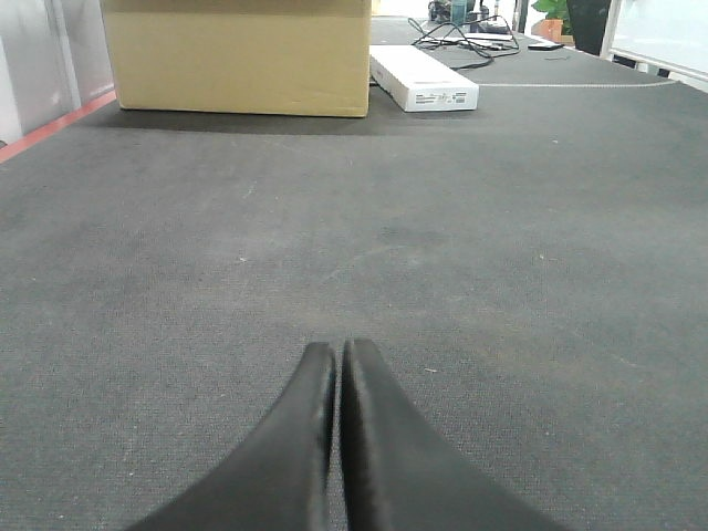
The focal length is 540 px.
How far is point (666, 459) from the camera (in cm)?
30.3
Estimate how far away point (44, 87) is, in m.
1.003
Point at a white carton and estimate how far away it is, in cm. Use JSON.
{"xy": [424, 83], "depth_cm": 105.1}
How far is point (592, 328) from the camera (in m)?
0.414
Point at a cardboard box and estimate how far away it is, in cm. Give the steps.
Location: (238, 54)
Edges: (110, 59), (368, 59)
Apparent size = 368 - 110 = 258 px
Physical size ≈ 45.1 cm
Distance from the camera = focal length * physical size / apparent size = 540 * 45.1 / 258 = 94.4 cm
